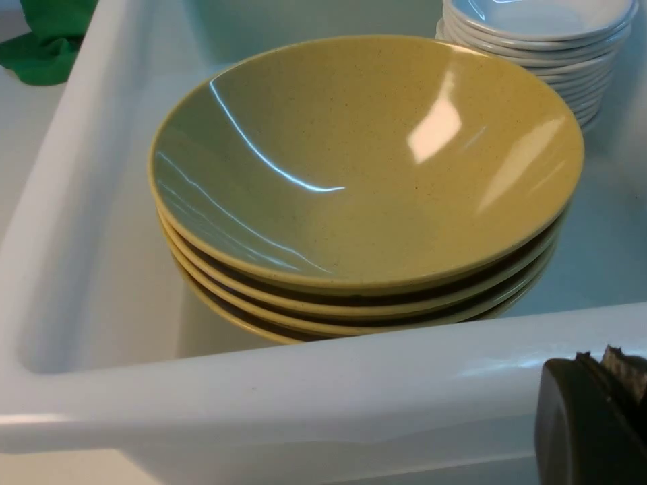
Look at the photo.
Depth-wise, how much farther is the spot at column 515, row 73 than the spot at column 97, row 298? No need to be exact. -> 8 centimetres
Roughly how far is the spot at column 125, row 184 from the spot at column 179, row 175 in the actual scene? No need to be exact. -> 4 centimetres
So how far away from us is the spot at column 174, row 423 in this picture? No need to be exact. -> 20 centimetres
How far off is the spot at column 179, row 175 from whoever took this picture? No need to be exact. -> 33 centimetres
